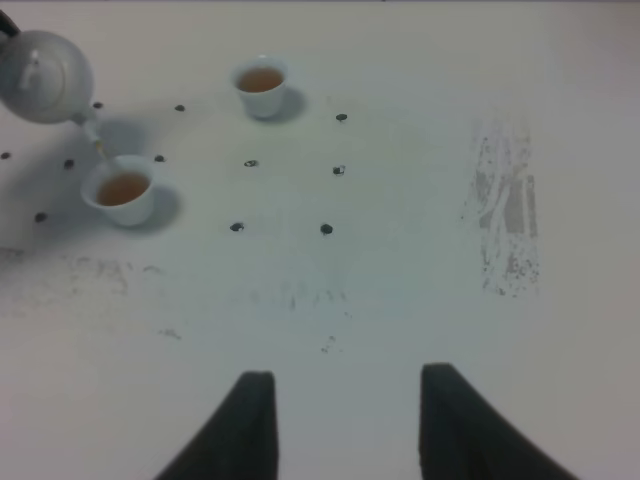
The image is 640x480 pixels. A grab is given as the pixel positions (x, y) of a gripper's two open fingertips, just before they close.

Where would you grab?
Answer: [[82, 225], [175, 185]]

